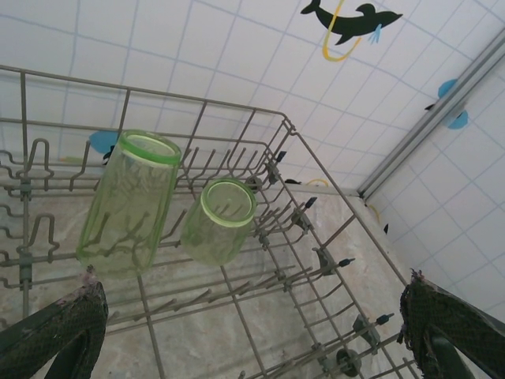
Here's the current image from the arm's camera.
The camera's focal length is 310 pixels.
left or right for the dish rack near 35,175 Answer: Left
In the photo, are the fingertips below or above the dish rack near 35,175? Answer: Below
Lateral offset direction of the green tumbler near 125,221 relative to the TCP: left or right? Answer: Left
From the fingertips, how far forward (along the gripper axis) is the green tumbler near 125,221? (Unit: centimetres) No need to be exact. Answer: Roughly 18 cm
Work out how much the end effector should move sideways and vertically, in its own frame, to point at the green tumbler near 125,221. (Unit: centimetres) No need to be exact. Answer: 13 cm left, 9 cm down
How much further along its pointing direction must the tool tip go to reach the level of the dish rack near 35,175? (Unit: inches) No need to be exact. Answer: Roughly 12 in
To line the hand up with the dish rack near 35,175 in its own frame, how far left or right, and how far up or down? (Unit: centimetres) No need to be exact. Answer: 30 cm left, 10 cm down
